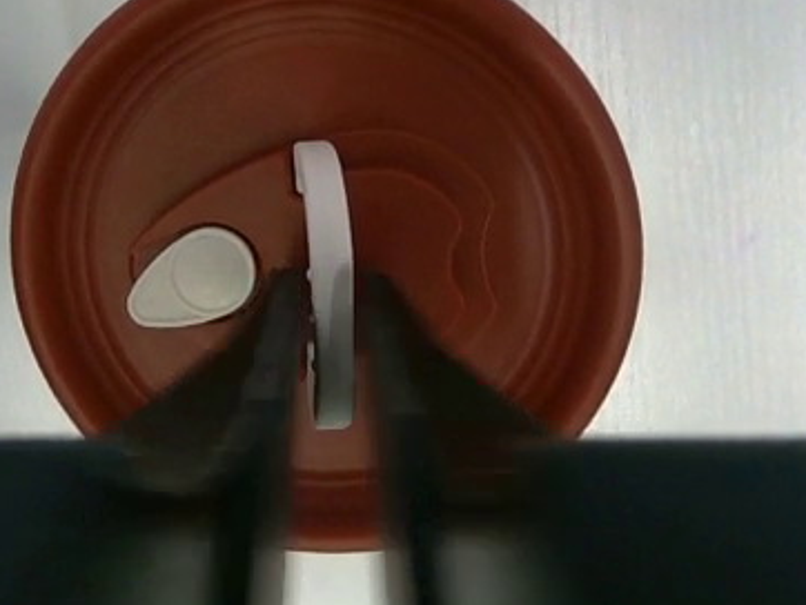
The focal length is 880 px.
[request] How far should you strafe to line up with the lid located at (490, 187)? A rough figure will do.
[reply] Right: 1 in
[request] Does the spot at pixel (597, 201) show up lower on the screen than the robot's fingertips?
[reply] No
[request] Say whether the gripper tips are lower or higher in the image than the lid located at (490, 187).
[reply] Lower
